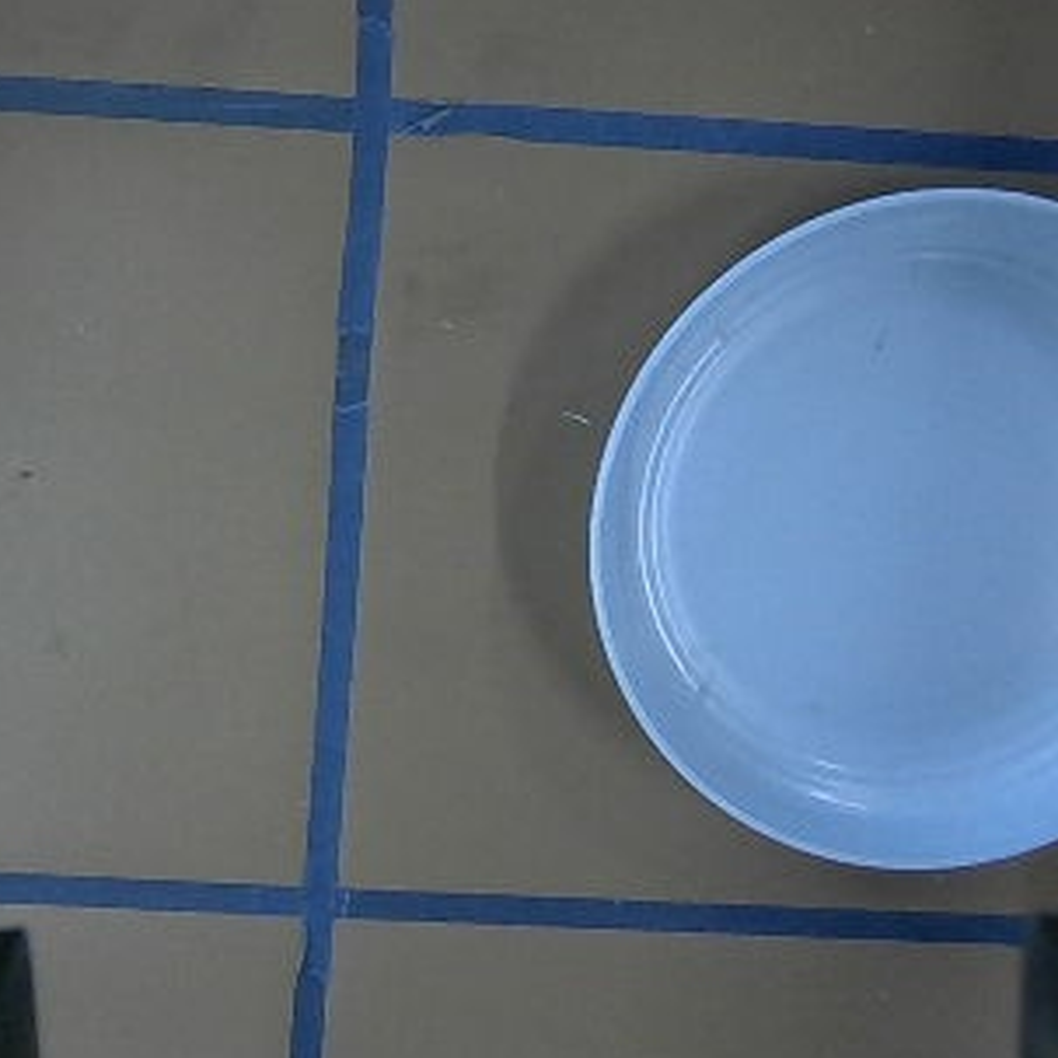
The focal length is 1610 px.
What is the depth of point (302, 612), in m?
0.483
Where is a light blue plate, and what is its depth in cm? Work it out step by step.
Pixel: (941, 529)
Opposite edges: (935, 190), (935, 871)
Apparent span = 871 - 190 = 681 px
Physical span: about 20.1 cm
Depth = focal length * physical span / apparent span = 1610 * 20.1 / 681 = 47.5 cm
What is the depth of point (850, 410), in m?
0.476
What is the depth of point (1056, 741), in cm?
48.7
